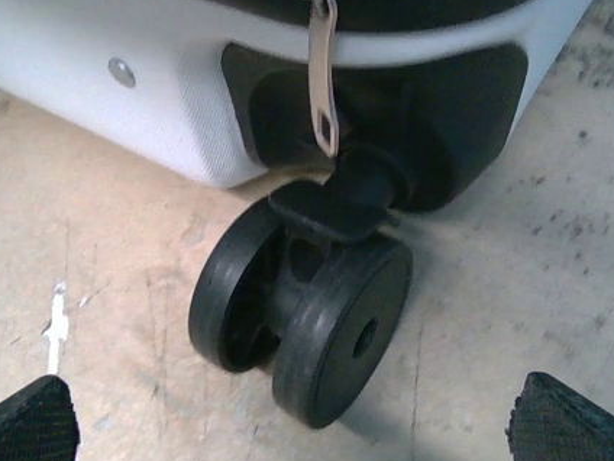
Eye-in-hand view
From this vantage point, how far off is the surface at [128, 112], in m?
0.196

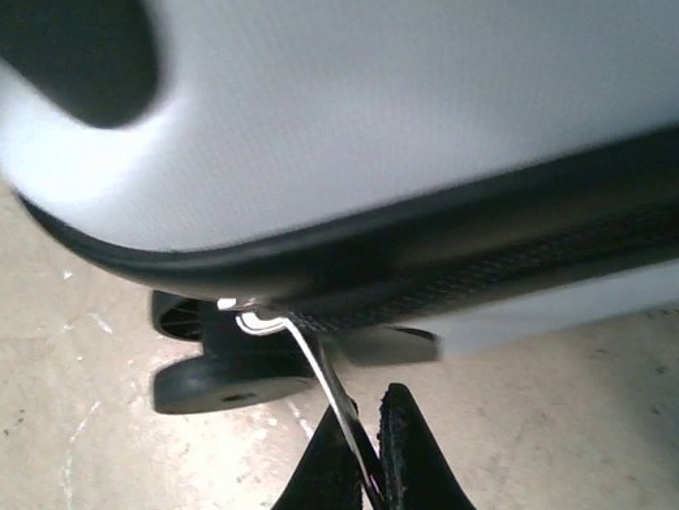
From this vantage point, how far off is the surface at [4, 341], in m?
0.277

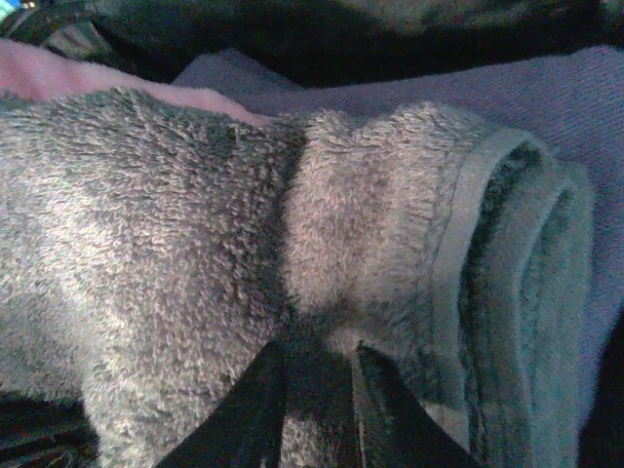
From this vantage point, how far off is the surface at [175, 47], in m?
0.212

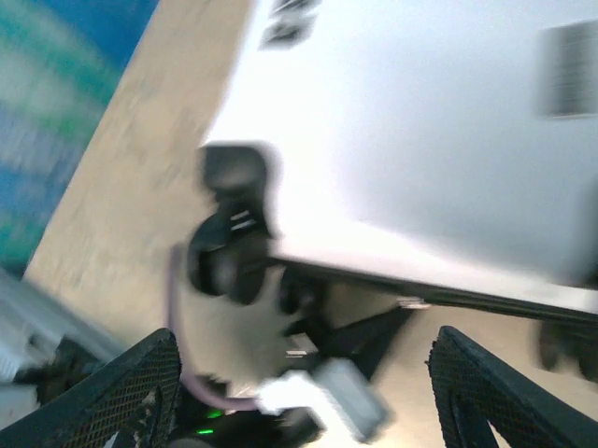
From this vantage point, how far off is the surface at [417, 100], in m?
0.206

